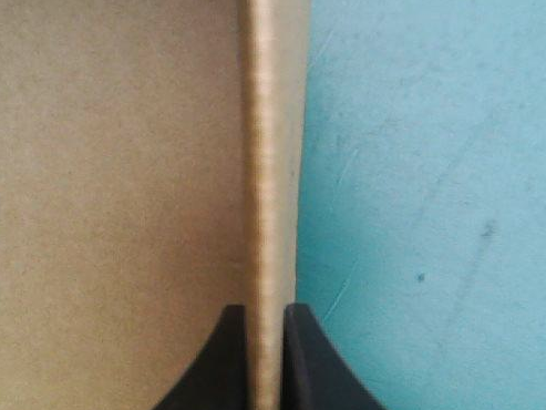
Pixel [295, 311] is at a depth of 11 cm.
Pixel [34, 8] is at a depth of 16 cm.
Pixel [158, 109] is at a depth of 16 cm.
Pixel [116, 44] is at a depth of 16 cm.
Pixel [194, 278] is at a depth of 18 cm.
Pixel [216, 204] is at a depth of 17 cm.
